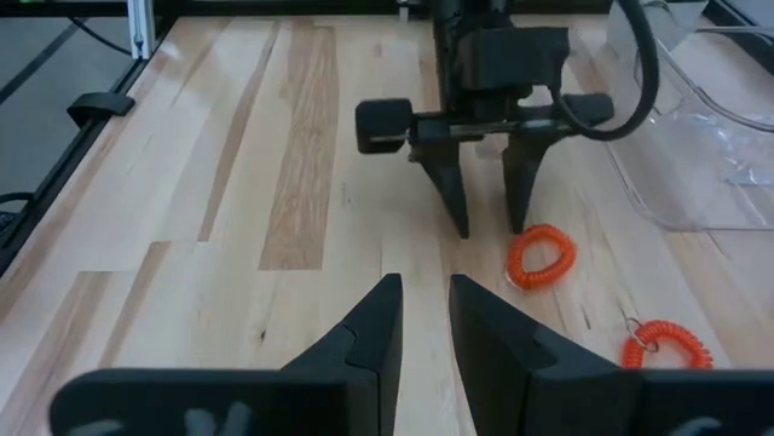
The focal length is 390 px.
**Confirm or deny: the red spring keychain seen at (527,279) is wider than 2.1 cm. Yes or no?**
yes

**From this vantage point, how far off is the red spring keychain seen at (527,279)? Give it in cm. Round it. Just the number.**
27

